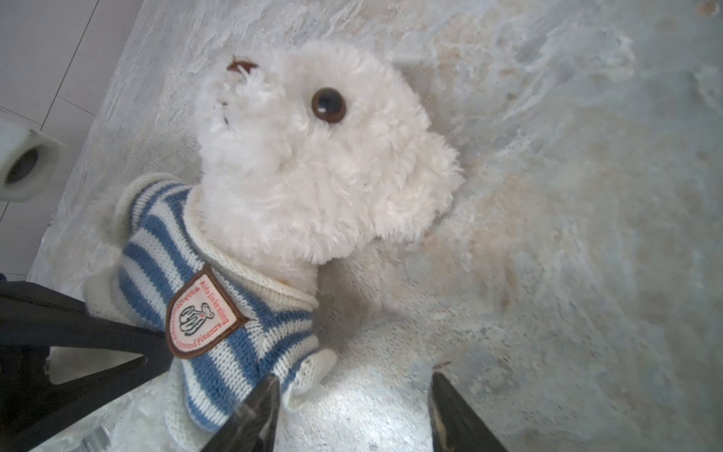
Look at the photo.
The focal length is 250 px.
The physical width of the small brown-edged badge comes out to 4 centimetres.
